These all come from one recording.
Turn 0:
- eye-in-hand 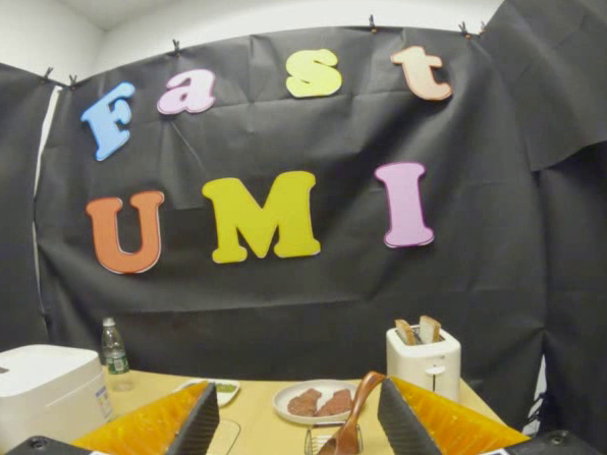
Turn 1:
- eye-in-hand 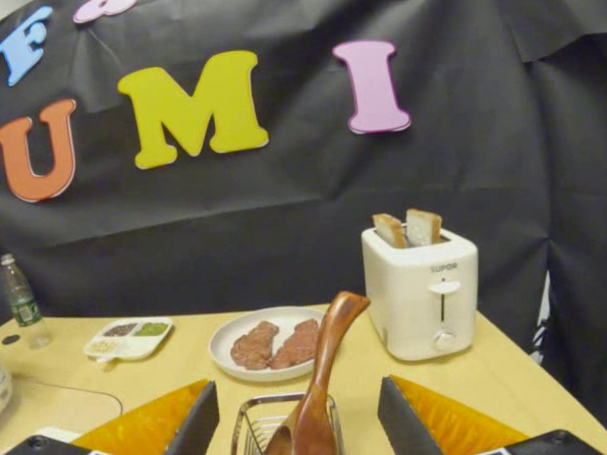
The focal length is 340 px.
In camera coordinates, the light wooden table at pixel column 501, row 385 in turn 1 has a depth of 292 millimeters.
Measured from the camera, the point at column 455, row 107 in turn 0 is 998 millimeters away.
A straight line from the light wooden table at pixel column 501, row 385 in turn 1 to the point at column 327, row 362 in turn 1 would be 238 millimeters long.
